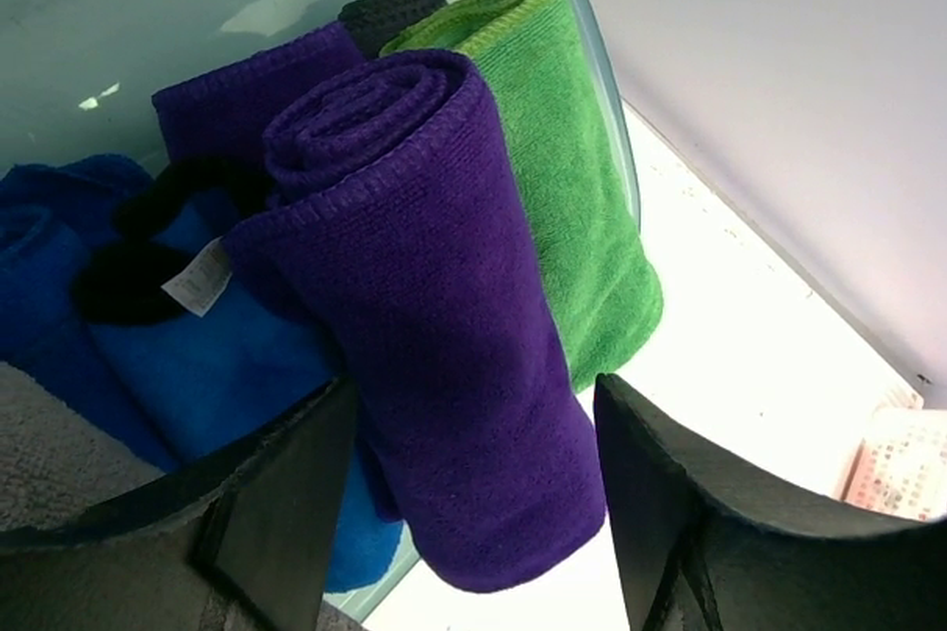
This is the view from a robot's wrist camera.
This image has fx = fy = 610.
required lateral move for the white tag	left
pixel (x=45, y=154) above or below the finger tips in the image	above
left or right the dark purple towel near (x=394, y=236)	left
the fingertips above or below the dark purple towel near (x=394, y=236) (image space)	below
